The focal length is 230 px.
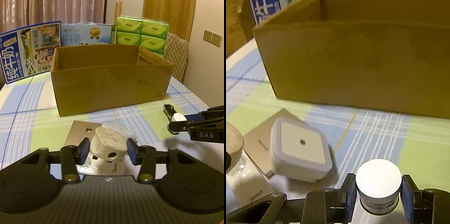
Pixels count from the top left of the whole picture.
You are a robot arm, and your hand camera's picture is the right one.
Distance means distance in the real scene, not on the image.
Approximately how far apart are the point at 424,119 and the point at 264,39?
245 mm

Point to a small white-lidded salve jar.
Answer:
[378, 183]

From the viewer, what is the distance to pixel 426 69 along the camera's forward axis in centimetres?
24.7

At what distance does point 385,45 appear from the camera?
24.6 centimetres

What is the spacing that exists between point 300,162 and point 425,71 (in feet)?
0.549

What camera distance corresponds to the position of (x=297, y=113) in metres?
0.345

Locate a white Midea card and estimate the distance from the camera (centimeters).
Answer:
(249,189), 23.3 centimeters

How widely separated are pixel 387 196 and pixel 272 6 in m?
0.608

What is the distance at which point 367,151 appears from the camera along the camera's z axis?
0.877 feet

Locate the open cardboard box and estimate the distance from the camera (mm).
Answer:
[385, 65], 263 mm

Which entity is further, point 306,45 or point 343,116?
point 343,116

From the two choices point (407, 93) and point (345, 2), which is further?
point (345, 2)

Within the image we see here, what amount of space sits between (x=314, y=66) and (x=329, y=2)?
220 mm

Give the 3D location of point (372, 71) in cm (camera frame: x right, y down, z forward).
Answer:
(4.1, -4.9, 27.6)

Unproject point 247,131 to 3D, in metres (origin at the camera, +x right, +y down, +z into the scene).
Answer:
(-0.138, 0.028, 0.332)

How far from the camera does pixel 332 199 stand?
4.11 inches

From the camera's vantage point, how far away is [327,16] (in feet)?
1.539

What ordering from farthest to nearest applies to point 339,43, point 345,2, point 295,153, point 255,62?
1. point 255,62
2. point 345,2
3. point 339,43
4. point 295,153

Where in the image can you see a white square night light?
[300, 150]

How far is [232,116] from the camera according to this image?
0.370 m

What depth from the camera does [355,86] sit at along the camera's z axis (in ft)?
0.990
